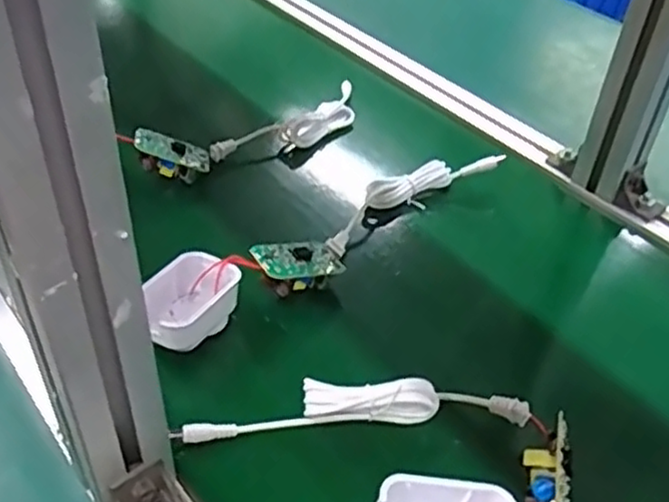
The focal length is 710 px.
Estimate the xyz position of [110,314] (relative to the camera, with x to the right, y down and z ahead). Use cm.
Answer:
(-8.8, 2.5, 27.6)

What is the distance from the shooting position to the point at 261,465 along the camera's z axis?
39.8 cm

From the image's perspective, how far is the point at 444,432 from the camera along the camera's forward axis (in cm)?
41.6

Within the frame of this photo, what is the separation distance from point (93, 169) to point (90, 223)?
20mm

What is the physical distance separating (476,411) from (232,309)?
167 millimetres

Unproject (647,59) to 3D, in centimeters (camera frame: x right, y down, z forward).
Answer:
(22.8, -14.0, 51.4)

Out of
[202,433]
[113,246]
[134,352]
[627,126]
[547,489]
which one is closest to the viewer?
[113,246]

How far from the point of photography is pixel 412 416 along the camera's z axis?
408 millimetres

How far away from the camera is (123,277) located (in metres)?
0.271

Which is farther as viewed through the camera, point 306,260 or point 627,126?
point 627,126

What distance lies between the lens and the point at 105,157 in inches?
9.21

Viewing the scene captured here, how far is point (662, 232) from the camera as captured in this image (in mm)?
566

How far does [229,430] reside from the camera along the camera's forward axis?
1.310ft

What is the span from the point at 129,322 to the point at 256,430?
14.6 cm

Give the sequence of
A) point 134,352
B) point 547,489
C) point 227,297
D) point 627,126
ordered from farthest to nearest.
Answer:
1. point 627,126
2. point 227,297
3. point 547,489
4. point 134,352

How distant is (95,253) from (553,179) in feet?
1.485

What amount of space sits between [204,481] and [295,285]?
0.151 metres

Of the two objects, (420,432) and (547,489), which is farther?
(420,432)

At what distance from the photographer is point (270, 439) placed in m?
0.406

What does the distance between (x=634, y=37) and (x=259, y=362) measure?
356 mm

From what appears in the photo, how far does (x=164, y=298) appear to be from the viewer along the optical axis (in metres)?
0.458

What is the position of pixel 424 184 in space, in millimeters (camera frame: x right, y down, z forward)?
(74, -55, 579)
